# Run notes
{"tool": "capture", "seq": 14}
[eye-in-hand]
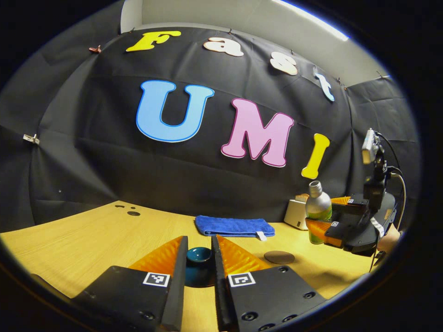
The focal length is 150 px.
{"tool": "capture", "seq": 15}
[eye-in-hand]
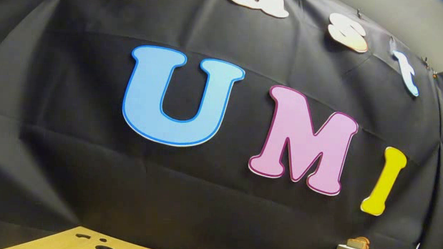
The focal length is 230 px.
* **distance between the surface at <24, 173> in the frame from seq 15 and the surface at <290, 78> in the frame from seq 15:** 89 cm
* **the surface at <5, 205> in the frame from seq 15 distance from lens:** 38 cm
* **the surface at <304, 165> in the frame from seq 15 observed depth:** 66 cm
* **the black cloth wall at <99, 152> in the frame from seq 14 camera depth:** 48 cm
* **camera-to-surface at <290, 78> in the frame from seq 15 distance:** 75 cm
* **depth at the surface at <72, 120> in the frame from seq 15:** 55 cm
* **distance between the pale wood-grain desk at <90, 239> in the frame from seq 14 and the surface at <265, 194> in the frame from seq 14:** 72 cm
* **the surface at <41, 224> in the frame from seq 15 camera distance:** 45 cm
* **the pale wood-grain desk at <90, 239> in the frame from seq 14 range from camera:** 19 cm
